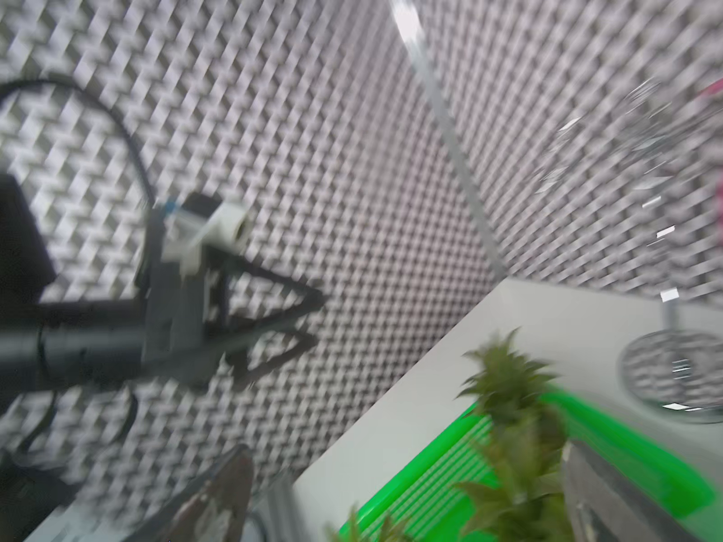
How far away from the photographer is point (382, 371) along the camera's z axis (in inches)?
29.77

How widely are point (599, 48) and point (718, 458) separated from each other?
1.704 feet

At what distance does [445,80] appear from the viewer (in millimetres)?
705

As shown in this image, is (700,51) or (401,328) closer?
(700,51)

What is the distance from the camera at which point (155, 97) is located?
54.6 centimetres

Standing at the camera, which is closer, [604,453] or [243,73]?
[604,453]

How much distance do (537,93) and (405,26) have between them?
0.33m

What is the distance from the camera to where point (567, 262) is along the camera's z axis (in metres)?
0.66

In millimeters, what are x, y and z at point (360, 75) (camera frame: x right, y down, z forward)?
(2, -388, 662)

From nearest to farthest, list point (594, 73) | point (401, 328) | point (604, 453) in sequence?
point (604, 453)
point (594, 73)
point (401, 328)

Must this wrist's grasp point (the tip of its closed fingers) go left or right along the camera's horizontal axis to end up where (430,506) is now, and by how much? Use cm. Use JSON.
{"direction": "right", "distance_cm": 7.8}

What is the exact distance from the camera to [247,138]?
60.0 centimetres

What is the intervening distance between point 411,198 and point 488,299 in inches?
12.53

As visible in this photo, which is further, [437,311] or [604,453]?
[437,311]

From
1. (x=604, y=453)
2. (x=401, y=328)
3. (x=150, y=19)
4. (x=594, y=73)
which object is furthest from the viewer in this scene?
(x=401, y=328)

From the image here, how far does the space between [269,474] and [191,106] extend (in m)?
0.70

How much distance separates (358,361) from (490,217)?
1.627ft

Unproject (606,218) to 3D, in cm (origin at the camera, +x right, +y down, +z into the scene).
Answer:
(46.6, -9.3, 54.4)

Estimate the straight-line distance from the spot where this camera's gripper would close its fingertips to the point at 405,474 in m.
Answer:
0.34

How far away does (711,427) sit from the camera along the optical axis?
317mm

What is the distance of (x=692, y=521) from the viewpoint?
225mm

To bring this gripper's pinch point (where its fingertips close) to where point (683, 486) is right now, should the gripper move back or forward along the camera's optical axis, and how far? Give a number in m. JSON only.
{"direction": "forward", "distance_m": 0.144}

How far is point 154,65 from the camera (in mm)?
539

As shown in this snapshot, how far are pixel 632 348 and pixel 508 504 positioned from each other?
0.41 meters

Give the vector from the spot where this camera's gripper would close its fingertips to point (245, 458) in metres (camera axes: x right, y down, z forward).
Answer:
(-0.048, 0.001, 0.004)

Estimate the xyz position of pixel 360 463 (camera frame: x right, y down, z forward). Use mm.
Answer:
(1, 335, 556)

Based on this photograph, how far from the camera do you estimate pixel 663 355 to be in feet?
1.34
